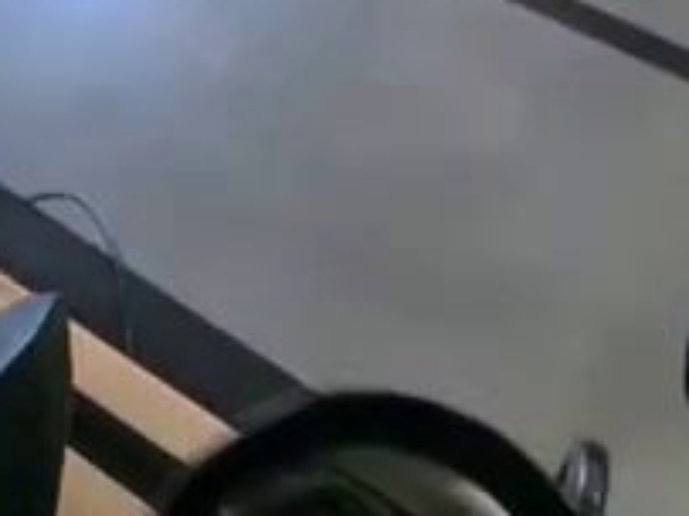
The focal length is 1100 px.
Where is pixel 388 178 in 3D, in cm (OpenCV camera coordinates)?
(6.1, -11.6, 156.6)

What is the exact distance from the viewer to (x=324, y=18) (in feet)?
5.766

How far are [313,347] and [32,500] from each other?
51.44 inches

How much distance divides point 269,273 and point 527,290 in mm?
339

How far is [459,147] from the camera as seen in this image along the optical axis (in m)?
1.612

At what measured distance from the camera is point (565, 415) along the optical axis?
1369 mm

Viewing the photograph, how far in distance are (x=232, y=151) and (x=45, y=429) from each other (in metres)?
1.496

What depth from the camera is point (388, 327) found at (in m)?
1.425

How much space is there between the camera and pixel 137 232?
4.868ft

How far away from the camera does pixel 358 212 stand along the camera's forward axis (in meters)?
1.529

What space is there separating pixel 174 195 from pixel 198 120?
14.4cm

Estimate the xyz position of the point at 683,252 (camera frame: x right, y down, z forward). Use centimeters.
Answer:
(46.0, -1.0, 152.7)

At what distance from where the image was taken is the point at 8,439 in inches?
3.39

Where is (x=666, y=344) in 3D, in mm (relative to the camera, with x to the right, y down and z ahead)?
(409, 107, 1439)

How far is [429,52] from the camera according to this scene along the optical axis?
172.4cm

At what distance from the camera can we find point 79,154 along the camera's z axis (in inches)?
61.14
